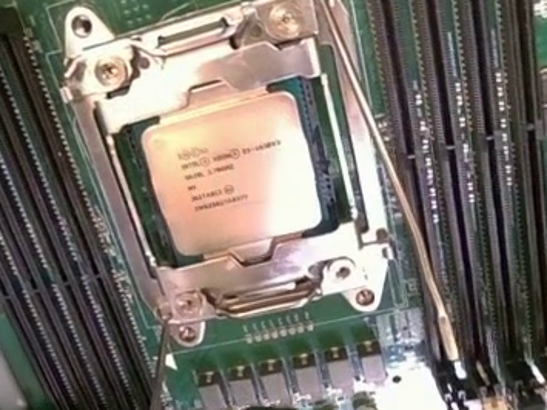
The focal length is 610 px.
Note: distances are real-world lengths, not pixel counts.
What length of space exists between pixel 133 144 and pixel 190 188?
20mm

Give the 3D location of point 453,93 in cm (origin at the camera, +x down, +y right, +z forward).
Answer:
(-2.8, 4.6, 16.2)

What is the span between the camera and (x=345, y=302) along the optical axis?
18.4 cm

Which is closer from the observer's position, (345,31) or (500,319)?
(345,31)

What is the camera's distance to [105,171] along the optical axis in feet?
0.557

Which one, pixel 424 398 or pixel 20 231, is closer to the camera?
pixel 20 231

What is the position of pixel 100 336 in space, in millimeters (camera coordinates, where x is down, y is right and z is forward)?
(42, -55, 185)

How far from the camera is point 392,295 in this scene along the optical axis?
0.183 metres

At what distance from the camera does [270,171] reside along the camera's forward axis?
0.163 metres

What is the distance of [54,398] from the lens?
7.56 inches

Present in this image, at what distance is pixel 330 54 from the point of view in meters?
0.158

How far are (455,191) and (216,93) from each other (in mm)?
70

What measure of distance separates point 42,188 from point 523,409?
152 mm

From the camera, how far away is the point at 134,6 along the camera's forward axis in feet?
0.517

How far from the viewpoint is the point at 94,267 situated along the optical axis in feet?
0.580

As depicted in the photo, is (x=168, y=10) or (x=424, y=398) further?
(x=424, y=398)

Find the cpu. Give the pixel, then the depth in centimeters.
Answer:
(231,174), 16.3 centimeters

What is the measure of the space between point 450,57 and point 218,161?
0.064 meters
